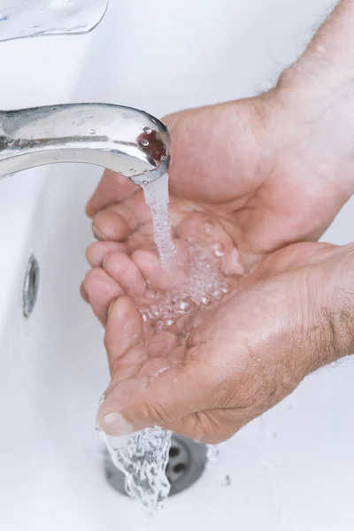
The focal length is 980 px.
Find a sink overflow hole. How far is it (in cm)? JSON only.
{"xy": [30, 287], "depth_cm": 50.5}
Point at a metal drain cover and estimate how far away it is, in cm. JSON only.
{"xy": [175, 468], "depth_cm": 60.8}
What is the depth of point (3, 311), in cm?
46.8
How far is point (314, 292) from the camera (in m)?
0.55
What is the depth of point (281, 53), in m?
0.69
